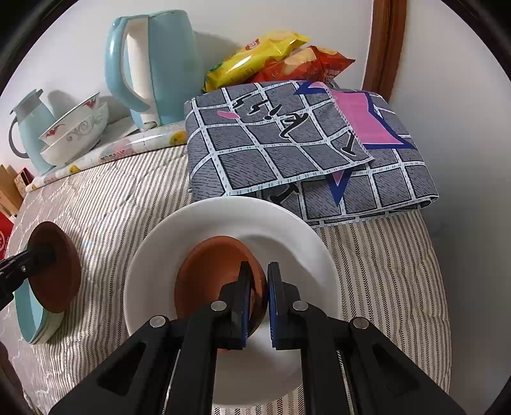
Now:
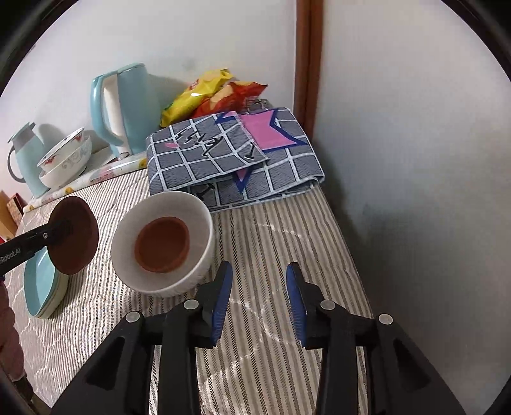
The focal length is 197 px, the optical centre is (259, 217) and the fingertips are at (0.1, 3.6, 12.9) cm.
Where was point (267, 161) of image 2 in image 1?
[371, 161]
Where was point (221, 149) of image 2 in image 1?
[307, 132]
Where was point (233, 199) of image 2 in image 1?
[326, 213]
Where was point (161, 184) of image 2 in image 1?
[218, 177]
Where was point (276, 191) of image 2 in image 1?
[384, 208]
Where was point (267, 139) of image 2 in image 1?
[367, 130]
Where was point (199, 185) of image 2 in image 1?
[282, 185]
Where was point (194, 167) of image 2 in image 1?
[274, 154]
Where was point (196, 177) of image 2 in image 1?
[282, 173]
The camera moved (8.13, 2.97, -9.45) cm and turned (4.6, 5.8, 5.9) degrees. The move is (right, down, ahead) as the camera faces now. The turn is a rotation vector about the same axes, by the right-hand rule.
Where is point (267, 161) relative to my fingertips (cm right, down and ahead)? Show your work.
Same point in image 1: (371, 161)
Lens distortion: too large to triangulate
Depth ≈ 28.8 cm
Right of the camera ≈ 1.2 cm
Down from the camera ≈ -8.5 cm
From the fingertips = (right, down, depth) - fingertips = (1.2, -8.5, 28.8) - (0.1, 3.6, 12.9) = (1.1, -12.1, 15.9) cm
Between the fingers? no
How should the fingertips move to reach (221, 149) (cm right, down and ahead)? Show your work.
Same point in image 1: (307, 132)
Lens distortion: too large to triangulate
Depth ≈ 29.2 cm
Right of the camera ≈ -6.0 cm
Down from the camera ≈ -10.6 cm
From the fingertips = (right, down, depth) - fingertips = (-6.0, -10.6, 29.2) - (0.1, 3.6, 12.9) = (-6.1, -14.2, 16.3) cm
Between the fingers? no
